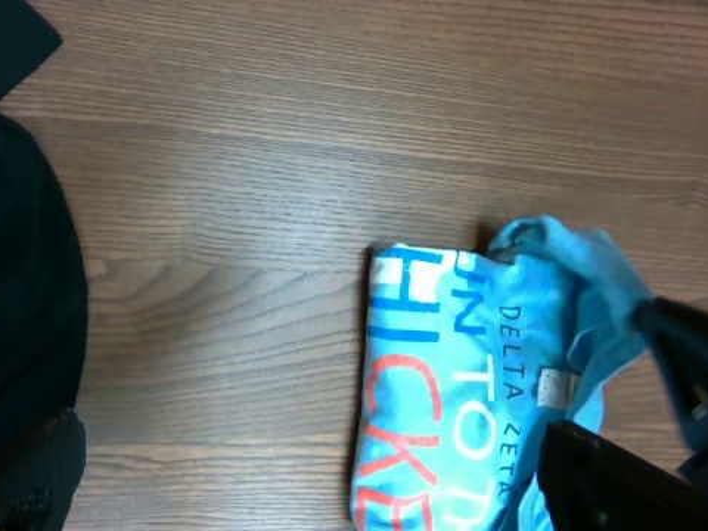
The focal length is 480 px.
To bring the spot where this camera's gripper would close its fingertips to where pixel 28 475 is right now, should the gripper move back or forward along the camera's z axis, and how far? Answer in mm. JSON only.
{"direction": "back", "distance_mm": 21}

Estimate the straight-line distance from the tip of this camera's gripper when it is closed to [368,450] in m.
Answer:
0.260

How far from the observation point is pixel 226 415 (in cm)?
32.9

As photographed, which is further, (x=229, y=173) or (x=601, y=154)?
(x=601, y=154)

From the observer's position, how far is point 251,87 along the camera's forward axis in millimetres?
320

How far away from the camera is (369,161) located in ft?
1.153

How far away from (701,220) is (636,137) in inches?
4.14

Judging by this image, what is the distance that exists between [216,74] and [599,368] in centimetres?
31.6

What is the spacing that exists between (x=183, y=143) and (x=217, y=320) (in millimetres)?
121

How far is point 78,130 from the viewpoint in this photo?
287 mm

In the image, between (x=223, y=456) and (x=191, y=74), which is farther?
(x=223, y=456)

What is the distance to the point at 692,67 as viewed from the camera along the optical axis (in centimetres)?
44.4

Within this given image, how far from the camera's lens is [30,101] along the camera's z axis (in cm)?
27.7

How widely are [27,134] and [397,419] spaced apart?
0.297 metres

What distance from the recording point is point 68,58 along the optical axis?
28.2cm

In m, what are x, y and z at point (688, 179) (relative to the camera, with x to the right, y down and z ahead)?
(0.298, -0.077, 0.451)

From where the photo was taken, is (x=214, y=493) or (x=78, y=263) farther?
(x=214, y=493)

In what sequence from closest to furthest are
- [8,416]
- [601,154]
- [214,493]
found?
1. [8,416]
2. [214,493]
3. [601,154]

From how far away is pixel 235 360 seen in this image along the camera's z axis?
0.328 m

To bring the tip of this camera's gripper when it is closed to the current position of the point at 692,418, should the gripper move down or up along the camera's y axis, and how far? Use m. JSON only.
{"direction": "down", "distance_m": 0.045}

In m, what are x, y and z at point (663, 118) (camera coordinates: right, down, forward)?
(0.268, -0.128, 0.437)

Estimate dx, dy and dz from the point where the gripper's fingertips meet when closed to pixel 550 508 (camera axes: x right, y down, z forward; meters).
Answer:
(0.046, 0.013, 0.000)

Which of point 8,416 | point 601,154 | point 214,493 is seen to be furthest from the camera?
point 601,154

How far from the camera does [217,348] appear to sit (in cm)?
32.4

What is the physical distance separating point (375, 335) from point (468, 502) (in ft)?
0.442

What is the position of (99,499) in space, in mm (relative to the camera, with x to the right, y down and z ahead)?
(-170, 156, 304)

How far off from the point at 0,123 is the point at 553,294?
38.4cm
